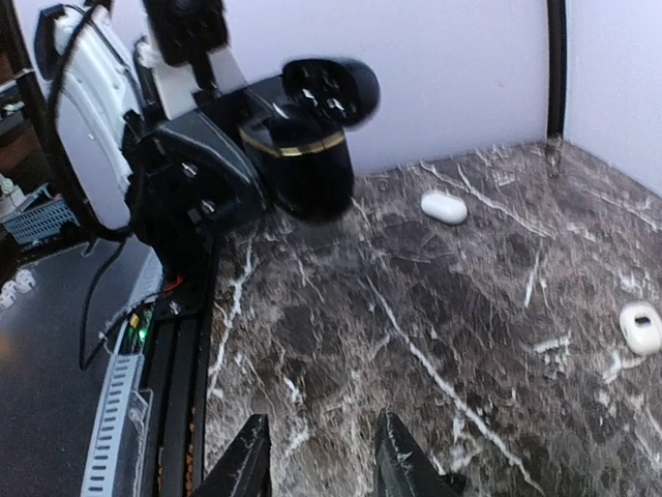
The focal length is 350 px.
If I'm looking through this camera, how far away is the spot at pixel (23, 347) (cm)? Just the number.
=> 38.7
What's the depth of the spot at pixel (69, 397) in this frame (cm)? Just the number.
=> 30.8
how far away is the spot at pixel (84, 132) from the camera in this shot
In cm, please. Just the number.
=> 52.1
